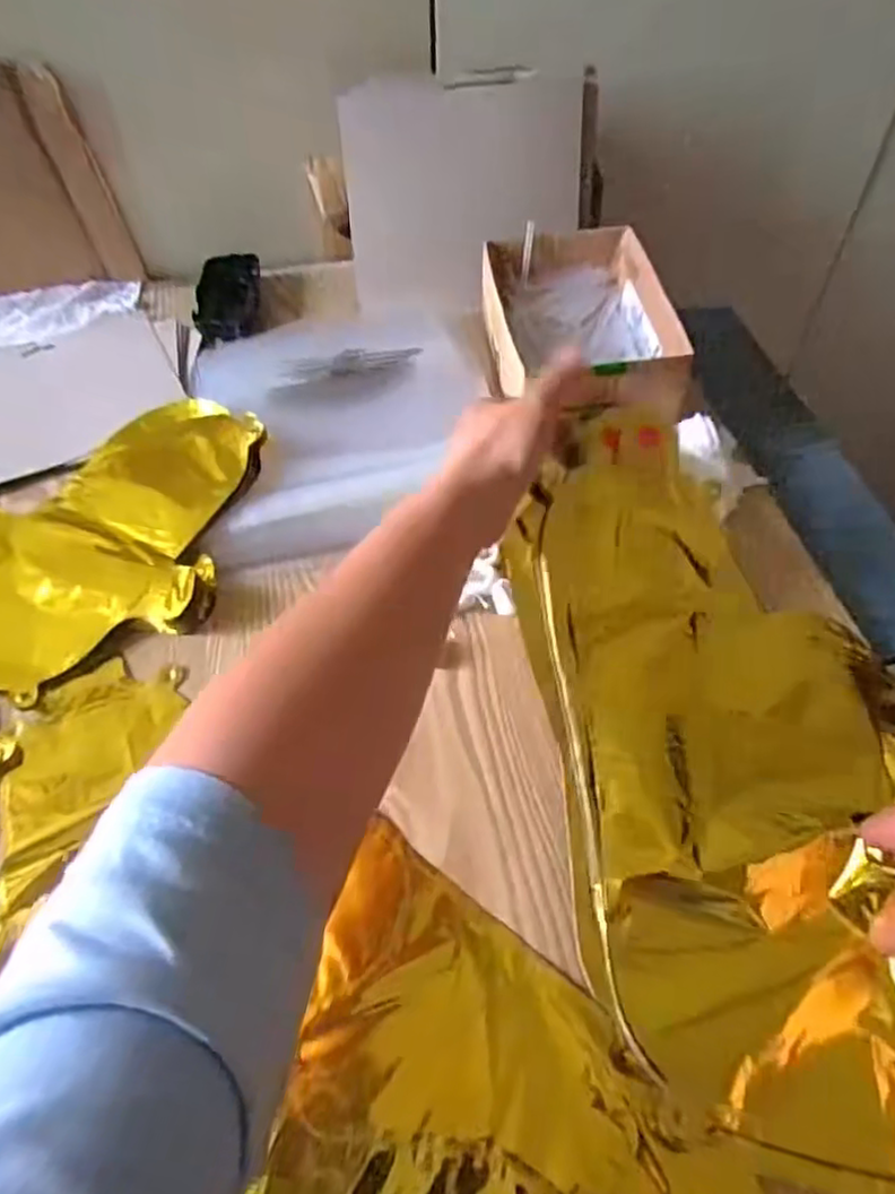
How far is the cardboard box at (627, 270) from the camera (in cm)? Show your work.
Edges: (484, 330), (686, 330)
True span ≈ 16.4 cm
Span in pixels = 686 - 484 = 202 px
Focal length ≈ 750 px
Distance = focal length · true span / span in pixels = 750 · 16.4 / 202 = 60.9 cm
